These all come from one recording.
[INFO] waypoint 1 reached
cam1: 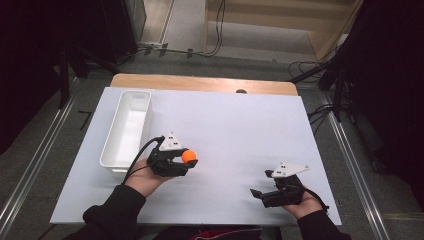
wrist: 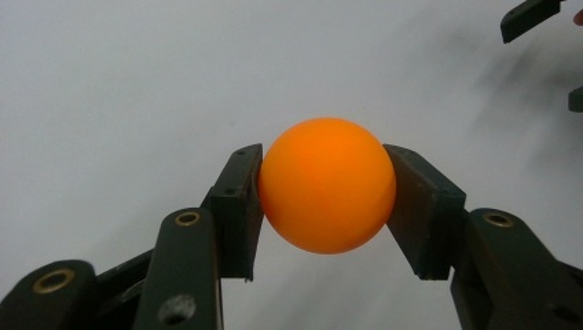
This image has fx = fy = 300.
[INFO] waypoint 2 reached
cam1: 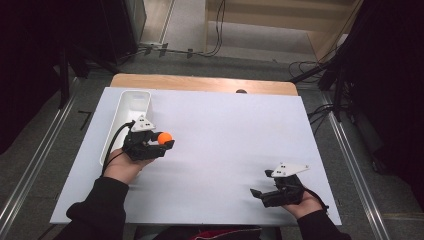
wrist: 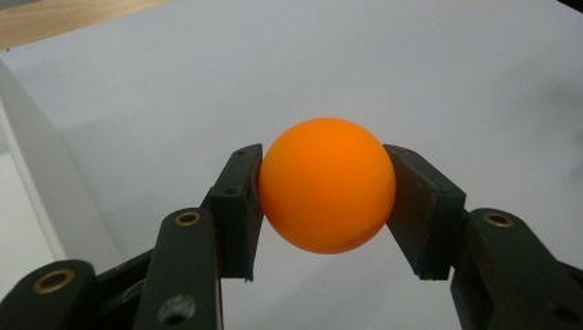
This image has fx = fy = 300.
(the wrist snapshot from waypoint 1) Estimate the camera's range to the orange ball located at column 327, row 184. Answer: 8.2 centimeters
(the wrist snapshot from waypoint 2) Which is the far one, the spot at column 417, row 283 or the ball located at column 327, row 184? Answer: the spot at column 417, row 283
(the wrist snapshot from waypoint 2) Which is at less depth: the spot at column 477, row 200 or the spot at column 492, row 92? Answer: the spot at column 477, row 200
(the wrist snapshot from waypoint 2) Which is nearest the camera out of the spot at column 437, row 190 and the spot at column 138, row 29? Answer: the spot at column 437, row 190
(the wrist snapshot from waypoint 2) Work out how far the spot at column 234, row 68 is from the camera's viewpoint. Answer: 28.7 centimeters
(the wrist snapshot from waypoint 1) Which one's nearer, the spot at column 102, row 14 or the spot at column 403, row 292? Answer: the spot at column 403, row 292
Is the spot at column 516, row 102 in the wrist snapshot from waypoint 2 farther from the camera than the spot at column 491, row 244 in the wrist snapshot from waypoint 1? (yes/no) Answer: yes
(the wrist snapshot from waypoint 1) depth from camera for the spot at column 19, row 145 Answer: 19.6 centimeters
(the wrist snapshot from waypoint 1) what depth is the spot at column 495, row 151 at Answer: 22.3 centimeters
